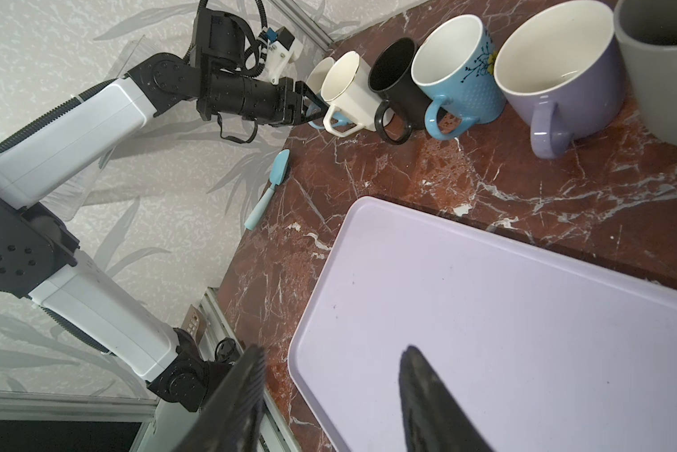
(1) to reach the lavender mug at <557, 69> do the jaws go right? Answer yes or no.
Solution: yes
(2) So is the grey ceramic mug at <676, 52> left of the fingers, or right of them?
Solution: right
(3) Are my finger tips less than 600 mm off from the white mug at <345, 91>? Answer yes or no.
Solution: yes
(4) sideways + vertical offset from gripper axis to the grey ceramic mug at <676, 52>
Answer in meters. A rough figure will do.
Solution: right: 0.20 m, up: 0.07 m
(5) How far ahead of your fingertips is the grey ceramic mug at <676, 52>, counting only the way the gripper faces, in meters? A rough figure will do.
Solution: around 0.12 m
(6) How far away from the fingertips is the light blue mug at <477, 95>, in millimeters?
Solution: around 317 mm
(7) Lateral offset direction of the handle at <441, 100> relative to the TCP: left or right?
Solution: right
